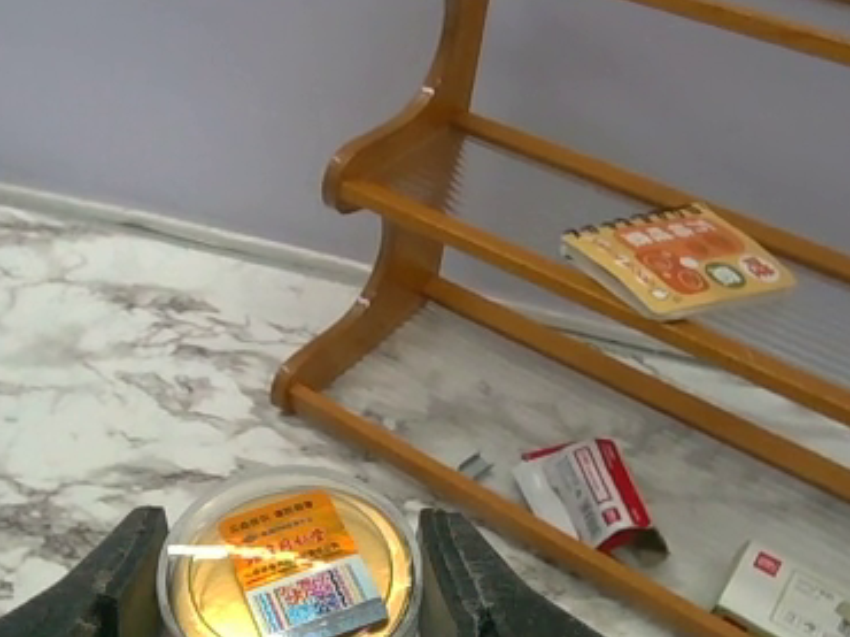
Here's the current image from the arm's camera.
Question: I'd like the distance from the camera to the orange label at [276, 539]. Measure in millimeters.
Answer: 139

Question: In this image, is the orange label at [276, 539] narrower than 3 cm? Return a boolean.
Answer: True

